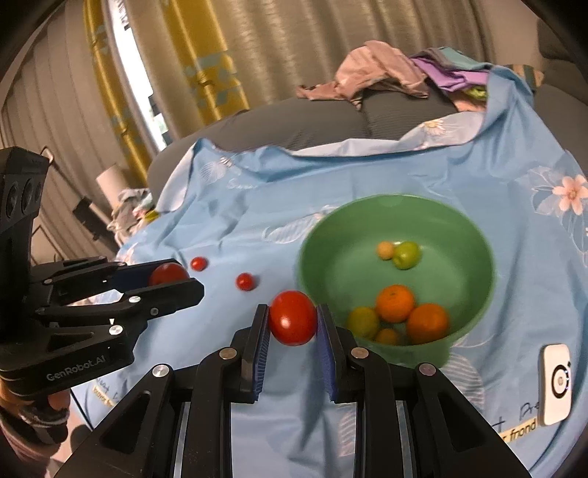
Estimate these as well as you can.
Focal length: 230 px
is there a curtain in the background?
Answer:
yes, behind the sofa
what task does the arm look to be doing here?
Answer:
picking up round produce, probably to put in the bowl
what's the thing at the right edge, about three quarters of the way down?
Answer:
It's a small white handheld device with a dark round control on it, maybe a remote.
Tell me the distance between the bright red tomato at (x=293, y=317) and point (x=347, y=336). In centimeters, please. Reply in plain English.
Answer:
My estimate is 2.8cm.
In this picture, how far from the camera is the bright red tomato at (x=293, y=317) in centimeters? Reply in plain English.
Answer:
Depth: 10.6cm.
